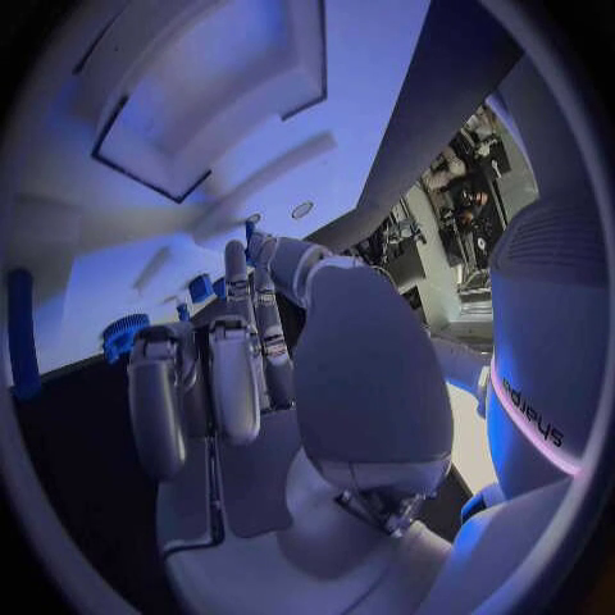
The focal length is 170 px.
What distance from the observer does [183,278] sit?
14.1cm

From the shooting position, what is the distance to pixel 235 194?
3.59 inches

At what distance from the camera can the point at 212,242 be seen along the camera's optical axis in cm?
12.1

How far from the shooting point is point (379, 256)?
2.322 ft

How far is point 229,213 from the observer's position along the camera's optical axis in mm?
104

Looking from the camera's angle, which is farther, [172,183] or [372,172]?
[372,172]

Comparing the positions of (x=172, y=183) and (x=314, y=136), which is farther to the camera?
(x=314, y=136)

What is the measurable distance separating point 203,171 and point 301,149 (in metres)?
0.060

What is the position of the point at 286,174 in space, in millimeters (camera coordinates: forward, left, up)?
(97, 10, 67)

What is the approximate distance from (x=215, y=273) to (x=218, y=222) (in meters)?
0.078

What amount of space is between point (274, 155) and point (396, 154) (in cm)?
14.3

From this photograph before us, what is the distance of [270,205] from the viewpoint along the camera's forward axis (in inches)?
4.77

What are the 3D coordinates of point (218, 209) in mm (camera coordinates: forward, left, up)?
(95, 53, 49)

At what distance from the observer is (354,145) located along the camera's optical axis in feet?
0.339

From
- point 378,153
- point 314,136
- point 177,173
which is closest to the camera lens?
point 177,173

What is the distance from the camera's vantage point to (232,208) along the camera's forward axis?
10.0 cm

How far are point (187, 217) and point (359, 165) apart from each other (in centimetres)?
14.5

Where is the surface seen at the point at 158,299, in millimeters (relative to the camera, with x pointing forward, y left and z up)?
(143, 150, 6)

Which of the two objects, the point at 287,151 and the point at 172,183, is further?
the point at 287,151

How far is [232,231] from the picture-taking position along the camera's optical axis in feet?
0.407

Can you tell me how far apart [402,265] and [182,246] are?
1776mm

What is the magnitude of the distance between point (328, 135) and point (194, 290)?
0.519ft

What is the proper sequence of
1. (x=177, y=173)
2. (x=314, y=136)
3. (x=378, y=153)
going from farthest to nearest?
(x=378, y=153) → (x=314, y=136) → (x=177, y=173)
